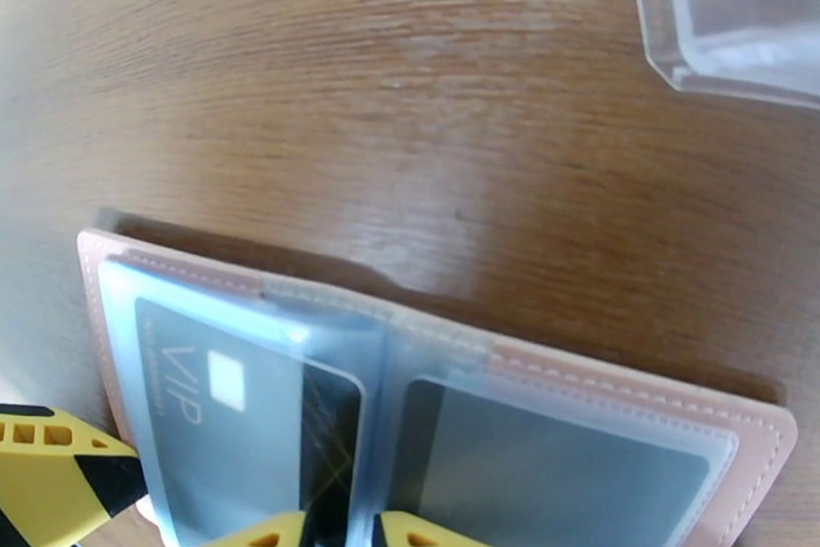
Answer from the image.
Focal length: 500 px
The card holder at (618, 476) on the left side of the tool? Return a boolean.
False
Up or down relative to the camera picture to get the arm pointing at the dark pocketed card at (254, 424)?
Up
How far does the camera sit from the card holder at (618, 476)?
0.065 metres
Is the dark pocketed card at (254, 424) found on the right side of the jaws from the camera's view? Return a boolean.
False
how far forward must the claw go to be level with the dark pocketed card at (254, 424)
0.007 metres
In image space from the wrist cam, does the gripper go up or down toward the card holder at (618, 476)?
Up
